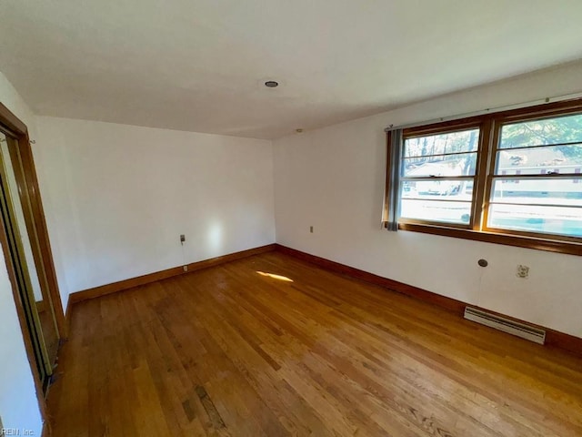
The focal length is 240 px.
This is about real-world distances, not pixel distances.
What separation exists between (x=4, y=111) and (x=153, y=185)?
185cm

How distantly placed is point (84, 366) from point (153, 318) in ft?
2.27

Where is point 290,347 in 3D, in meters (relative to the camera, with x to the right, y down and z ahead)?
(0.00, 1.15, 2.09)

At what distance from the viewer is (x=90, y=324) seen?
250 cm

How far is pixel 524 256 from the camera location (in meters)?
2.15

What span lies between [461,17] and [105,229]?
13.1 feet

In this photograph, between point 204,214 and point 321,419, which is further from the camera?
point 204,214

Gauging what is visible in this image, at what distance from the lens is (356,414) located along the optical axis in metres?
1.48

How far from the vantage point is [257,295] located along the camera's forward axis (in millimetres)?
3033

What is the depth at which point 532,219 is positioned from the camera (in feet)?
7.00

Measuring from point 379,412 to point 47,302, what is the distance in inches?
113

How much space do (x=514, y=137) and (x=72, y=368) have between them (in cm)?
430

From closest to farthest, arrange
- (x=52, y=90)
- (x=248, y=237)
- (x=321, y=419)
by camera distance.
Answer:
1. (x=321, y=419)
2. (x=52, y=90)
3. (x=248, y=237)

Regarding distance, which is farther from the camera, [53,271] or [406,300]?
[406,300]

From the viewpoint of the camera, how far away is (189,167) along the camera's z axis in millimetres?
3664

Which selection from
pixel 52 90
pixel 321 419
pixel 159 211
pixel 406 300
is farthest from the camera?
pixel 159 211

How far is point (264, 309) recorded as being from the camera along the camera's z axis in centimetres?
269

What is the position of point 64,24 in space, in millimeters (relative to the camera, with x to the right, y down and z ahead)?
(-1125, -963, 1167)

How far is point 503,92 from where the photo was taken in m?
2.11

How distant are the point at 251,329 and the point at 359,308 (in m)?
1.24

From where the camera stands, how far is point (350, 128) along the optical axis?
330 cm

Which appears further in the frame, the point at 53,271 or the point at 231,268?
the point at 231,268

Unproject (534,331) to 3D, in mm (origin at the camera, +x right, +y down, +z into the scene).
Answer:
(2179, 1014, 2107)
